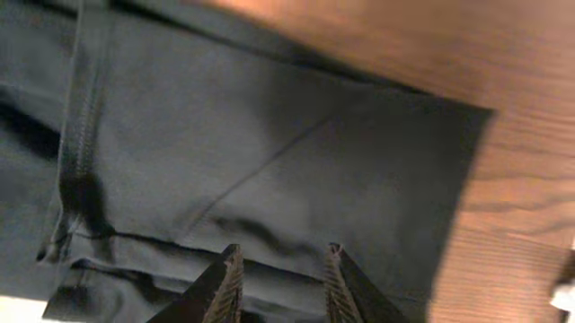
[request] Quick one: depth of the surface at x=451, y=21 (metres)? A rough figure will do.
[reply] Maybe 0.18m.
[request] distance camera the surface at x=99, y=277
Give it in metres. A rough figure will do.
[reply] Close to 0.18m.
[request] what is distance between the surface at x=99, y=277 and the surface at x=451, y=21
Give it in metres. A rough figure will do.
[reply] Best guess: 0.27m.
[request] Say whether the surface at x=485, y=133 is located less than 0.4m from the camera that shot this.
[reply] Yes.
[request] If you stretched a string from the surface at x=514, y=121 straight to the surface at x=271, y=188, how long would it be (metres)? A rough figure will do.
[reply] Just about 0.17m.
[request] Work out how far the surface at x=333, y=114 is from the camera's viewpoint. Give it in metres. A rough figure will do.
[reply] Looks like 0.18m.
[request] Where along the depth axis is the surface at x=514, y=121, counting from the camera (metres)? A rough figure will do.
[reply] I'd estimate 0.20m.
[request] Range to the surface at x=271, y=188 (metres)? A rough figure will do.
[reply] I'd say 0.18m.
